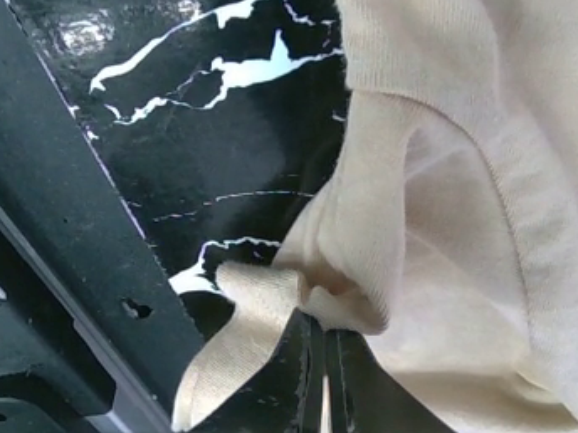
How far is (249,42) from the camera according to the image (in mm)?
125

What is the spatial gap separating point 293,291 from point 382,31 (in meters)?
0.063

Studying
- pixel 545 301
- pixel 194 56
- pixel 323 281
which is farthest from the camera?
pixel 545 301

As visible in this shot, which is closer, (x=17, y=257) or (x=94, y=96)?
(x=94, y=96)

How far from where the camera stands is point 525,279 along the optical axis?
0.165 meters

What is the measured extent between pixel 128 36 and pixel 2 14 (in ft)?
0.103

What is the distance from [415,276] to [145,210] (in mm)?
70

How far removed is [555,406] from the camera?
0.207 metres

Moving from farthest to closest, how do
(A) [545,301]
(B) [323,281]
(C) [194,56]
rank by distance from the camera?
(A) [545,301], (B) [323,281], (C) [194,56]

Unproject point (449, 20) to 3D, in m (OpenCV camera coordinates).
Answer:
(0.029, -0.035, 0.118)

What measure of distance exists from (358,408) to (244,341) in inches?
3.27

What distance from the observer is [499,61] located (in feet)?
0.417

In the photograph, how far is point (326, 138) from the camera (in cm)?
14.2

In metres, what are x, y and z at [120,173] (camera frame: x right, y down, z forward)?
(-0.037, -0.009, 0.148)

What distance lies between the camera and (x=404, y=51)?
0.122 metres

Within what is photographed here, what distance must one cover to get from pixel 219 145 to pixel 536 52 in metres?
0.067

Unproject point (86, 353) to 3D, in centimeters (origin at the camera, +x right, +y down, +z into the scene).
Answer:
(-6.4, 4.4, 21.3)

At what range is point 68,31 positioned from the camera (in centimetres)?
12.4

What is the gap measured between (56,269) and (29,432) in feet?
0.193

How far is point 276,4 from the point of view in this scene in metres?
0.120

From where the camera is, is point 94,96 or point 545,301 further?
point 545,301

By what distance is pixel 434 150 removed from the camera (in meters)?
0.139

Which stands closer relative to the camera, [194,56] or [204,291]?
[194,56]
